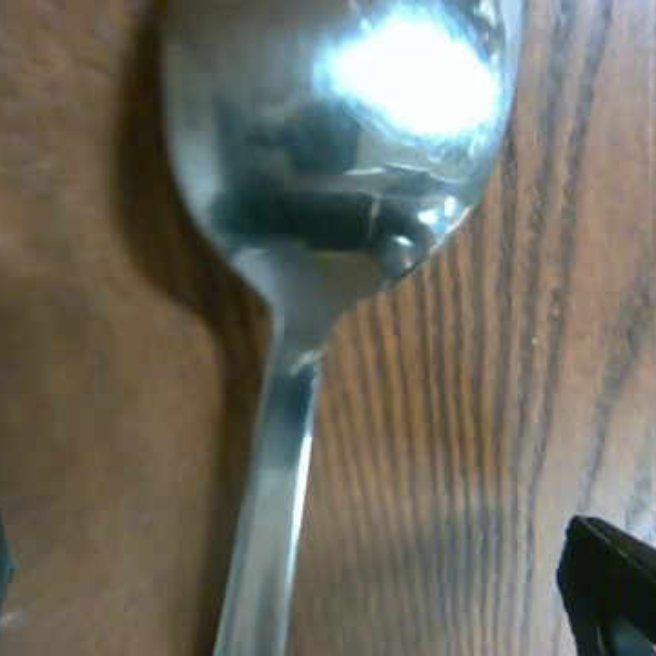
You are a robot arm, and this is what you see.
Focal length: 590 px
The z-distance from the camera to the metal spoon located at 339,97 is 72 millimeters.
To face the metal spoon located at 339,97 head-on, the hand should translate 8 millimeters to the right and 66 millimeters up.
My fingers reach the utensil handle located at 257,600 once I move 4 millimeters to the left, 18 millimeters down and 5 millimeters forward.
